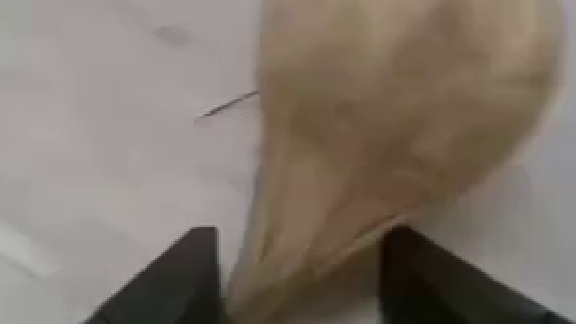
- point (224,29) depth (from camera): 15.0 centimetres
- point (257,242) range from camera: 10.4 centimetres
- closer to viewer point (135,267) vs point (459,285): point (459,285)
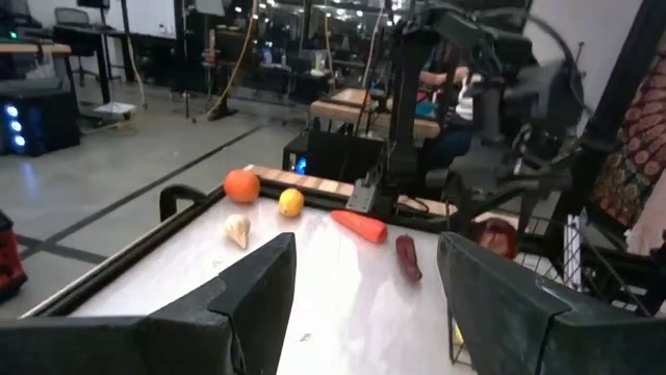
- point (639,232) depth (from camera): 240.3 centimetres
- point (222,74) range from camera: 460.5 centimetres
